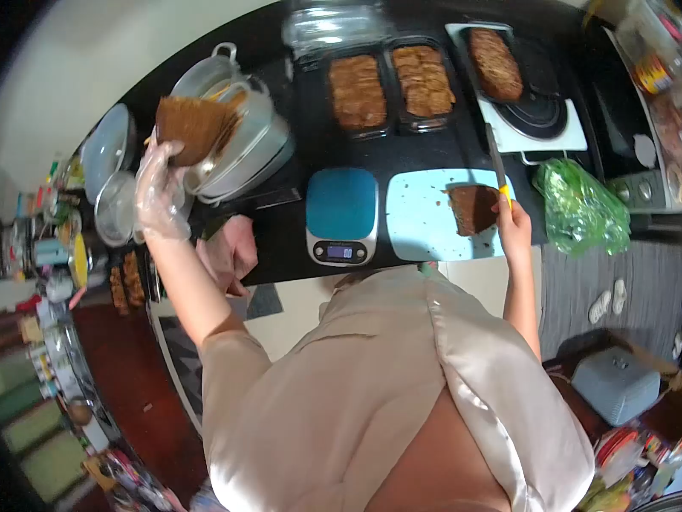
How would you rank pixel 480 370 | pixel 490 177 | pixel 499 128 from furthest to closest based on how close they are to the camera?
pixel 490 177, pixel 499 128, pixel 480 370

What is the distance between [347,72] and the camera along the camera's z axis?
17.55 inches

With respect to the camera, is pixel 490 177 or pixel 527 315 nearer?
pixel 527 315

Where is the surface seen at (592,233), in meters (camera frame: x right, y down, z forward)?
(0.526, -0.053, 0.361)

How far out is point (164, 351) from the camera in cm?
175.1

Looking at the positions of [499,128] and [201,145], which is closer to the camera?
[201,145]

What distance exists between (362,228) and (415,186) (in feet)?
0.468

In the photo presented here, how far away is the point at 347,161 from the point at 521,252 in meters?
0.395

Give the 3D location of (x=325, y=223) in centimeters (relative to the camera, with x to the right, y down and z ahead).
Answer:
(-3.4, -6.8, 55.4)

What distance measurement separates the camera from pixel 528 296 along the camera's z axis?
1.110 ft

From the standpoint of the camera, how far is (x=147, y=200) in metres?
0.271

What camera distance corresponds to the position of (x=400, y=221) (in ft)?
1.747

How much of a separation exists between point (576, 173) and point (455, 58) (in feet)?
1.214

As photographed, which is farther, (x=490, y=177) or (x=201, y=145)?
(x=490, y=177)

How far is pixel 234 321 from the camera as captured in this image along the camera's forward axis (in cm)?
144.8

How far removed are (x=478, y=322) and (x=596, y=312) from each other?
1.753 meters

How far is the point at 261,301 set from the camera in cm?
150.2

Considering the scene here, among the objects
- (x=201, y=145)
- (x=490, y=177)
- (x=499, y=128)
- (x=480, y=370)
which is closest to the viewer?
(x=480, y=370)

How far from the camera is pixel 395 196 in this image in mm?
532

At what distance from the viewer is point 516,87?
1.184 feet

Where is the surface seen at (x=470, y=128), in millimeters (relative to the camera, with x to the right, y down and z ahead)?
(280, -286, 479)

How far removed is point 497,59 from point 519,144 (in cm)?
19.2

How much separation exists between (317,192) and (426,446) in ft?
1.626
